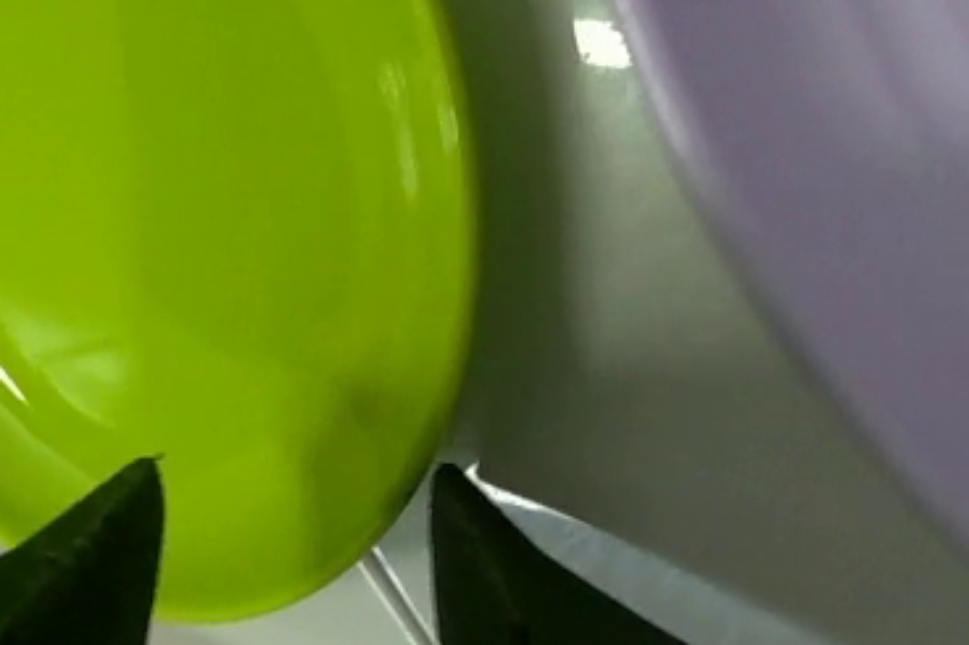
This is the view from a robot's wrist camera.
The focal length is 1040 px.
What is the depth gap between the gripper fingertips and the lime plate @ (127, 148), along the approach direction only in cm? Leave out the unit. 5.0
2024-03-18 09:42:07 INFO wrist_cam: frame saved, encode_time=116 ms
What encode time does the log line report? 116 ms
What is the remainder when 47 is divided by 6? The remainder is 5, because 6 times 7 is 42.
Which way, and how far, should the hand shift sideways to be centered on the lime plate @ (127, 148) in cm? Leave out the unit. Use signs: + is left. +2.8
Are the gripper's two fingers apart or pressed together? Apart
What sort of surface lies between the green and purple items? It is a smooth, shiny grey surface with light reflecting off it.
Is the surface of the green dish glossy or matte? Glossy, with bright reflections
